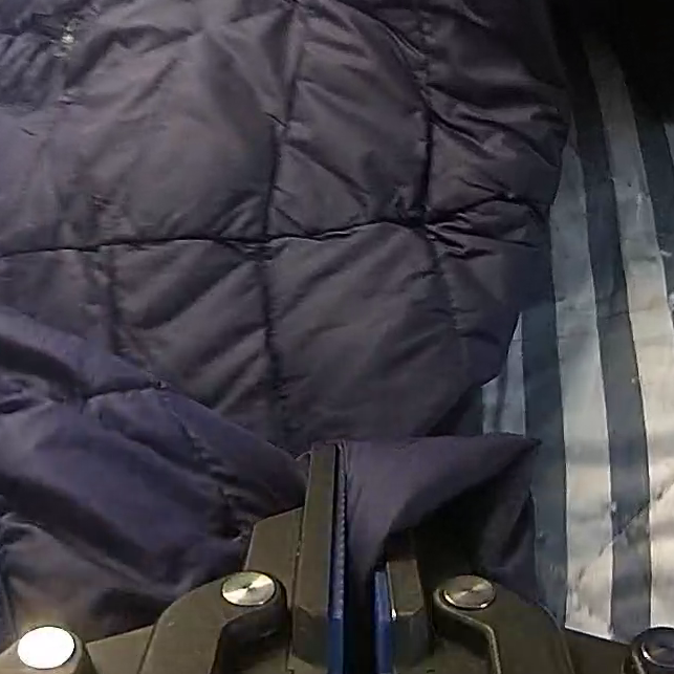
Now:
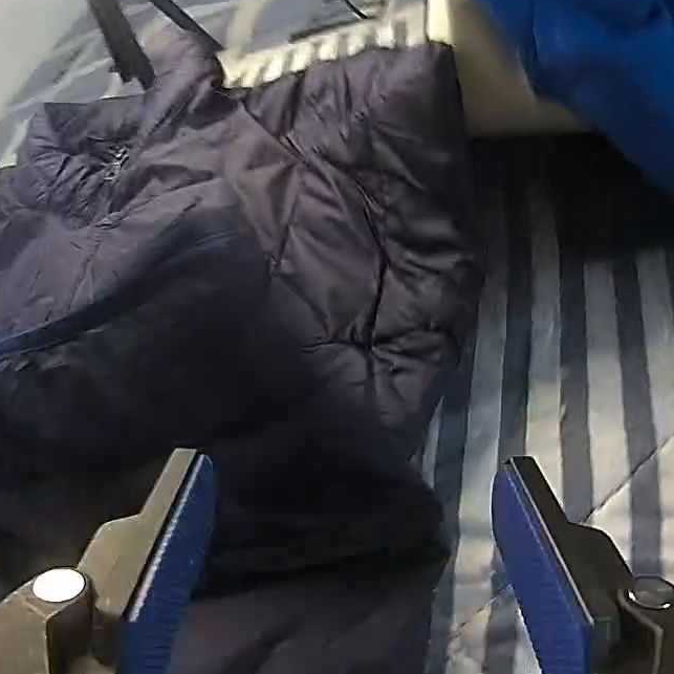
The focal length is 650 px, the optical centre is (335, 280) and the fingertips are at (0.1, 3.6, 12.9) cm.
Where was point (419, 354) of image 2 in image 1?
[496, 233]
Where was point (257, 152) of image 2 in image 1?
[242, 3]
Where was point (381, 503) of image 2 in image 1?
[469, 431]
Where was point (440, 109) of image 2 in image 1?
out of view
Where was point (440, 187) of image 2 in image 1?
[508, 22]
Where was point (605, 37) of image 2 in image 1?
out of view
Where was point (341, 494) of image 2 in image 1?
[416, 422]
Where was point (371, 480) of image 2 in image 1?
[454, 402]
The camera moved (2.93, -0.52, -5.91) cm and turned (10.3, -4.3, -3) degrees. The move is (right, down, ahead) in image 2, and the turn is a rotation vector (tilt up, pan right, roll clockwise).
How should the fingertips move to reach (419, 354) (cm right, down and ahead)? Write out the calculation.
Match in image 1: (496, 233)
Lens distortion: small
With the camera's turn undone = (496, 233) rotated by (-10.3, 4.3, 3) degrees = (549, 361)
Disparity in x = 549 - 419 = 130 px
Pixels from centre = 549 - 335 = 214 px
Depth = (focal length * move right - pixels from centre * move ahead) / disparity = (650 * 2.93 - 214 * (-5.91)) / 130 = (1904.5 - (-1264.74)) / 130 = 3169.24 / 130 = 24.4 cm
Right of the camera = (x - centre x) * depth / focal length = (419 - 335) * 24.4 / 650 = 3.2 cm
Down from the camera = (y - centre y) * depth / focal length = (354 - 280) * 24.4 / 650 = 2.8 cm
From the fingertips = (right, down, depth) - fingertips = (3.2, 2.8, 24.4) - (0.1, 3.6, 12.9) = (3.1, -0.8, 11.5) cm
Between the fingers? no
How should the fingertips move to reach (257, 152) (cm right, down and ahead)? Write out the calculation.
Match in image 1: (242, 3)
Lens distortion: large, but it has little effect on this depth
With the camera's turn undone = (242, 3) rotated by (-10.3, 4.3, 3) degrees = (306, 131)
Disparity in x = 306 - 257 = 49 px
Pixels from centre = 306 - 335 = -29 px
Depth = (focal length * move right - pixels from centre * move ahead) / disparity = (650 * 2.93 - (-29) * (-5.91)) / 49 = (1904.5 - 171.39) / 49 = 1733.11 / 49 = 35.4 cm
Right of the camera ≈ -4.4 cm
Down from the camera ≈ -7.1 cm
From the fingertips = (right, down, depth) - fingertips = (-4.4, -7.1, 35.4) - (0.1, 3.6, 12.9) = (-4.5, -10.7, 22.5) cm
Between the fingers? no
